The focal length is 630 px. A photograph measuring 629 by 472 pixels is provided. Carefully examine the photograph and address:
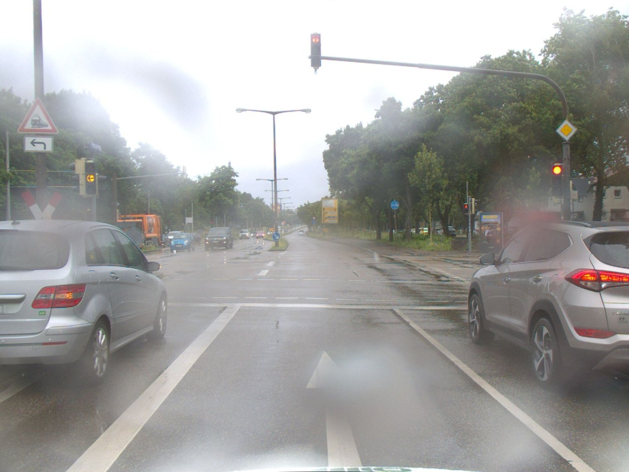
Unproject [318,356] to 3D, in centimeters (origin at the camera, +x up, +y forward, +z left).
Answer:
(-140, 775, -5)

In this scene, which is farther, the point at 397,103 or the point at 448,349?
the point at 397,103

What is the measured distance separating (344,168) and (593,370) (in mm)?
58691

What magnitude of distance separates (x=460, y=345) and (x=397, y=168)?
1736 inches

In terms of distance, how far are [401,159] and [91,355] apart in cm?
4706

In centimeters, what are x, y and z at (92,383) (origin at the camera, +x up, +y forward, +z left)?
(-132, 599, 207)

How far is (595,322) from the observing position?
18.3ft

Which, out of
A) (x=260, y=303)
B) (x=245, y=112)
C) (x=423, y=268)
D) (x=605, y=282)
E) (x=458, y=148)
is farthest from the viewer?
(x=458, y=148)

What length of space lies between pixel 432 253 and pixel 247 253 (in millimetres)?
14245

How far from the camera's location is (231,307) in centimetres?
1279

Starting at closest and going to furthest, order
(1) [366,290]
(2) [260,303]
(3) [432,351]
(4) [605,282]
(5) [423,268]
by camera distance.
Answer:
(4) [605,282] → (3) [432,351] → (2) [260,303] → (1) [366,290] → (5) [423,268]

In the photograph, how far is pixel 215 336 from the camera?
928 cm

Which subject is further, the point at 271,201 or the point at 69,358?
the point at 271,201

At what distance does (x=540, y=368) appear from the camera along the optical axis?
5624 millimetres

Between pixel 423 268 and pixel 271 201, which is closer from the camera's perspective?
pixel 423 268

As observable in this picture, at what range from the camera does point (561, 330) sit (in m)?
5.86

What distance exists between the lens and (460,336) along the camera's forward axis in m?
9.45

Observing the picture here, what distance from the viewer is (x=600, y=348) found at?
18.2 ft

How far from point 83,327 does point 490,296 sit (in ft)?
16.8

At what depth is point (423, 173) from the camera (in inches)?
1800

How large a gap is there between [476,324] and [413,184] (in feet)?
127

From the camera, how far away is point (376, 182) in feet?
178

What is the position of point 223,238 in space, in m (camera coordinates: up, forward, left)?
(-0.24, 52.49, 7.47)
